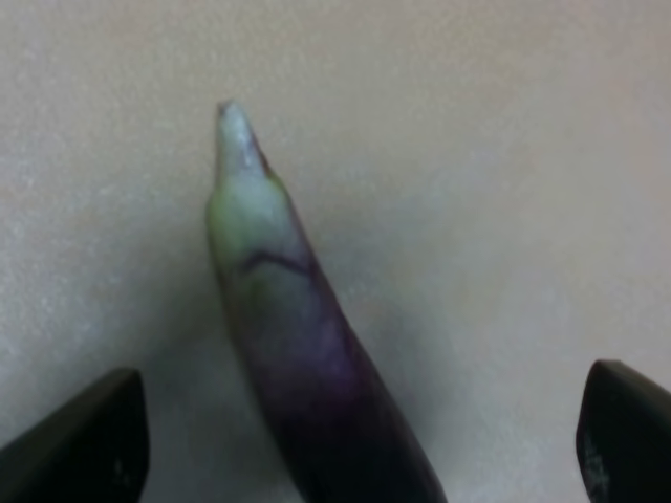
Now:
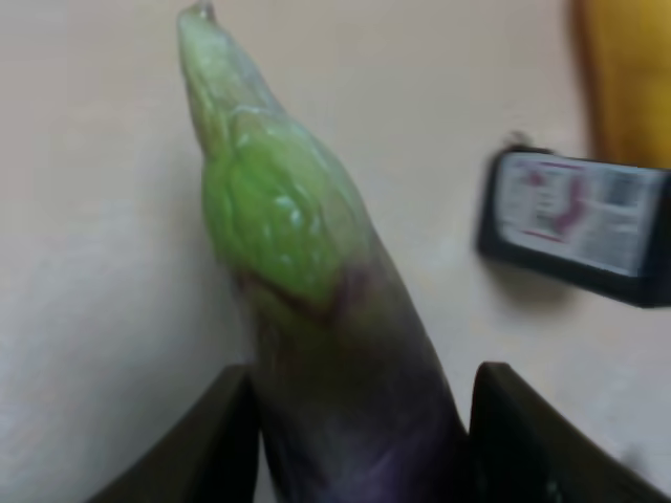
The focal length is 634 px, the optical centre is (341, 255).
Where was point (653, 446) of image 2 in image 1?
out of view
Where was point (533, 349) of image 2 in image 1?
out of view
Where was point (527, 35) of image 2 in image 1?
out of view
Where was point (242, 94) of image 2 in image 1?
moved
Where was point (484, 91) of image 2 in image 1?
out of view
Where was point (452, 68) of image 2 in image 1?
out of view
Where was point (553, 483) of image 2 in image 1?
on the gripper
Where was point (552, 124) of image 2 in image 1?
out of view
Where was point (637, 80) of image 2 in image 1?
out of view
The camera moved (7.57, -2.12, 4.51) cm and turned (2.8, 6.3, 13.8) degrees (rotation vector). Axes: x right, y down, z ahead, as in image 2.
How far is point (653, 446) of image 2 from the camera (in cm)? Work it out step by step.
Same point in image 1: out of view, so can't triangulate
Estimated depth ≈ 33.8 cm
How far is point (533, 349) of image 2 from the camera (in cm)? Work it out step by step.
Same point in image 1: out of view, so can't triangulate
Estimated depth ≈ 26.8 cm
